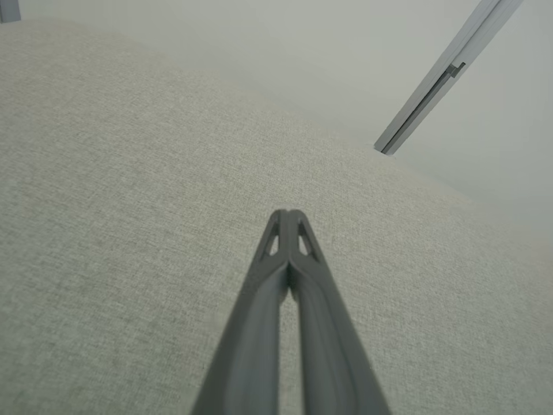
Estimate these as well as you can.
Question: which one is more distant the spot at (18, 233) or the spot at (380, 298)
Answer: the spot at (380, 298)

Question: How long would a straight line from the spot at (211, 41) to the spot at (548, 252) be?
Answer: 77.3 cm

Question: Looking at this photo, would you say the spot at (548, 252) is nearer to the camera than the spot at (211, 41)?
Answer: yes

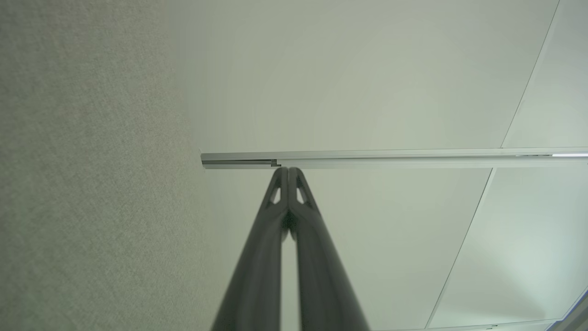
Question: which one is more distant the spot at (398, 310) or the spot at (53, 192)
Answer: the spot at (398, 310)

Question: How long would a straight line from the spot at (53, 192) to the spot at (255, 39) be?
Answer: 55.6 cm

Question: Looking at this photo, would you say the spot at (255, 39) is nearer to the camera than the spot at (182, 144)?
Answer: no

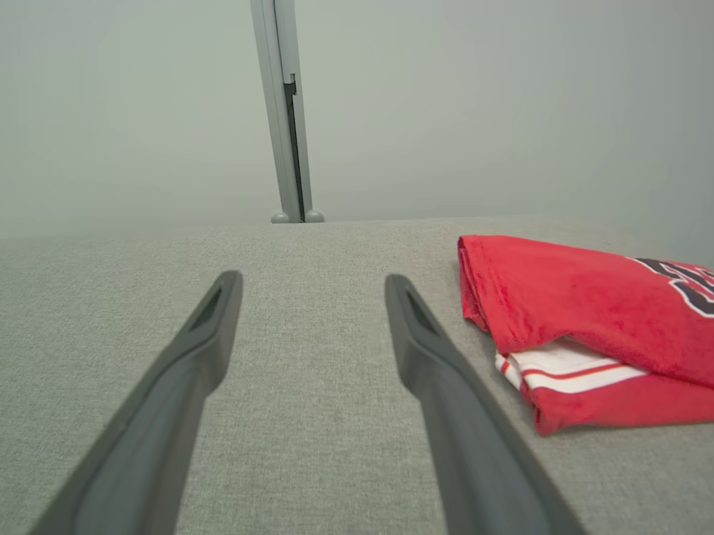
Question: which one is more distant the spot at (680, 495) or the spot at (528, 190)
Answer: the spot at (528, 190)

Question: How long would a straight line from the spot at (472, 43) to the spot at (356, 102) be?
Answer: 19.7 cm

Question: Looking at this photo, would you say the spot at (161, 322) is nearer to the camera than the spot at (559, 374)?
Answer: no

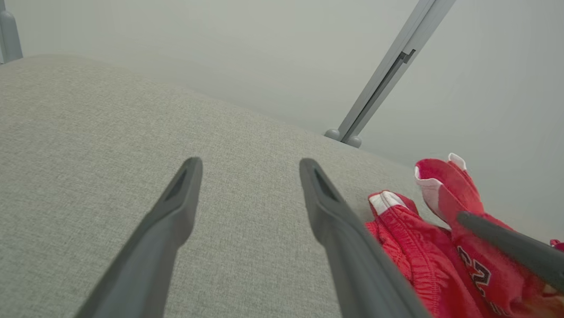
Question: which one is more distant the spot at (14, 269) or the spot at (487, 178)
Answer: the spot at (487, 178)

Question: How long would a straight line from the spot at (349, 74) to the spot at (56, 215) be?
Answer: 63.0 cm

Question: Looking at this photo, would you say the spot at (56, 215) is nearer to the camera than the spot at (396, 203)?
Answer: yes

